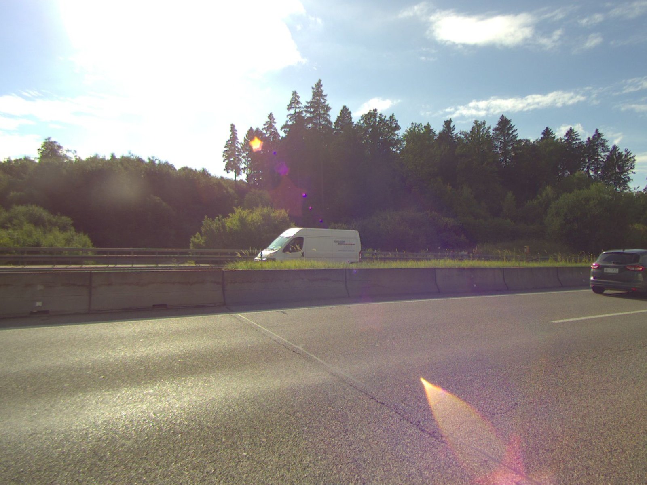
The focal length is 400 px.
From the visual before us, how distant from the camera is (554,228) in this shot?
5846 cm

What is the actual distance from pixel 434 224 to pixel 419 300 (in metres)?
50.3

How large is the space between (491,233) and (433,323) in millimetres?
58811

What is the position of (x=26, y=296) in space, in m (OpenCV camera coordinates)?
(-5.80, 1.02, 8.01)

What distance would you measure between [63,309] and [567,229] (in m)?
64.3

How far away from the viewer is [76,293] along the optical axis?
8390 millimetres

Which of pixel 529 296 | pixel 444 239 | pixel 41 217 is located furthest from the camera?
pixel 41 217

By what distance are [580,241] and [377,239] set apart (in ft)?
165

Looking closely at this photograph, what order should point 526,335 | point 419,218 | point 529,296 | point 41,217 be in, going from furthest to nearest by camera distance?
point 41,217 > point 419,218 > point 529,296 > point 526,335

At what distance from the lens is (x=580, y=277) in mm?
12910

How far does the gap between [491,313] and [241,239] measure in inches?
1018

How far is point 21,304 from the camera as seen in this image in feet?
26.1

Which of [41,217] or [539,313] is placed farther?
[41,217]

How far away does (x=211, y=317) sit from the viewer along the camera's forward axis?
27.4ft

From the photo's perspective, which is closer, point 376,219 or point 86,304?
point 86,304

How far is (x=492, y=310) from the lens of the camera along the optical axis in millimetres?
9357

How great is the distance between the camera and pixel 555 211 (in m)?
60.1

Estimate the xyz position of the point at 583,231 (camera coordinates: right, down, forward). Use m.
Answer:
(37.64, -1.53, 56.06)

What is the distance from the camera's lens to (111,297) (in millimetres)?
8679

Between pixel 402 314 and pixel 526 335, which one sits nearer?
pixel 526 335

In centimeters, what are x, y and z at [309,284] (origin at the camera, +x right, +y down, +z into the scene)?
(-39, 110, 1094)

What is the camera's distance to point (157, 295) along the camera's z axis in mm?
9109

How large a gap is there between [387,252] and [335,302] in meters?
11.8
